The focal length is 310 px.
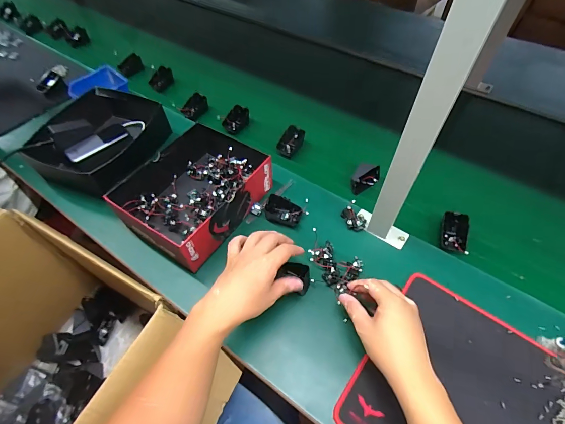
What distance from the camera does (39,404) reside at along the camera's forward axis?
0.622m

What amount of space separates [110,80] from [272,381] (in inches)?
31.21

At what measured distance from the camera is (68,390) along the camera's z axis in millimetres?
657

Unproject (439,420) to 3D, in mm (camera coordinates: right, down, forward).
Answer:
(166, 220, 330)

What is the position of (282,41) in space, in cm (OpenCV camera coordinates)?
(-0.1, -54.1, 99.1)

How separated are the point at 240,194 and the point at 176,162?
17.7 centimetres

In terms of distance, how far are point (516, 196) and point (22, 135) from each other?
1.059 meters

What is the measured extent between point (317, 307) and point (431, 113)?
0.331 metres

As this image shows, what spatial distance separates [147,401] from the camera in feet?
1.159

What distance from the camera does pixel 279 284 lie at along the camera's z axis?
450 mm

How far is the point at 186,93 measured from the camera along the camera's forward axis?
794 mm

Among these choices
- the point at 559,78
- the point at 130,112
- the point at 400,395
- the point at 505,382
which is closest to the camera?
the point at 400,395

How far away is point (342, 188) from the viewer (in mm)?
645

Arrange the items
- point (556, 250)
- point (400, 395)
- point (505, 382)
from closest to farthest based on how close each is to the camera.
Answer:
point (400, 395), point (505, 382), point (556, 250)

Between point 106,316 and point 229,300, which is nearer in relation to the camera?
point 229,300

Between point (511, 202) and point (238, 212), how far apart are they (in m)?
0.525

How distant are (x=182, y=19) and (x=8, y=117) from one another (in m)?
0.810

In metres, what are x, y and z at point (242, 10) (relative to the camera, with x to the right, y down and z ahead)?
(-0.136, -0.686, 1.065)

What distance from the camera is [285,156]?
685 mm

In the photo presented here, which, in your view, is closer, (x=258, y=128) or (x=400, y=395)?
(x=400, y=395)

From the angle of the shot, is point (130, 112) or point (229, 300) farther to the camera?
point (130, 112)

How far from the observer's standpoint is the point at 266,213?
0.598 meters

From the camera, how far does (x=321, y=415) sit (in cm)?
42.3
